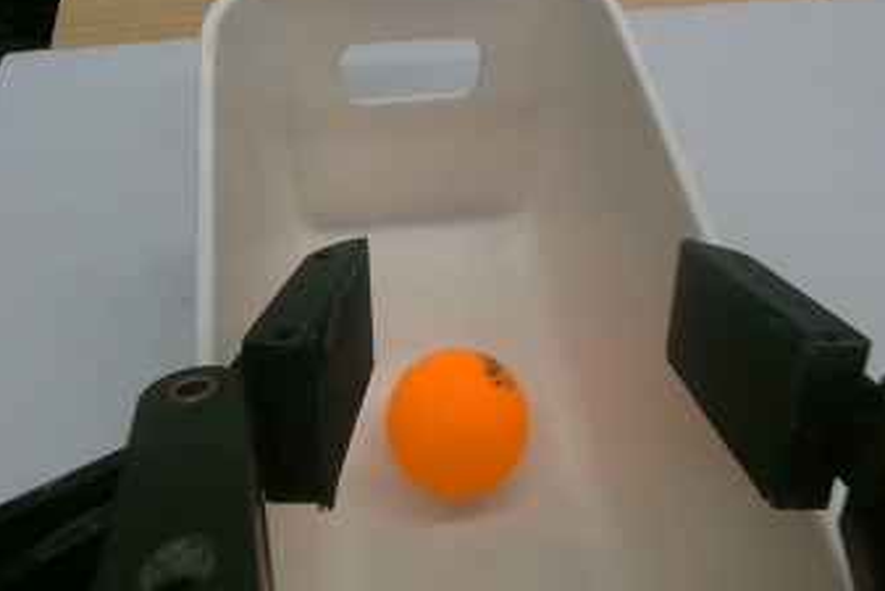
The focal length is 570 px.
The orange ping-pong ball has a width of 4 cm.
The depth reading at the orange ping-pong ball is 16 cm.
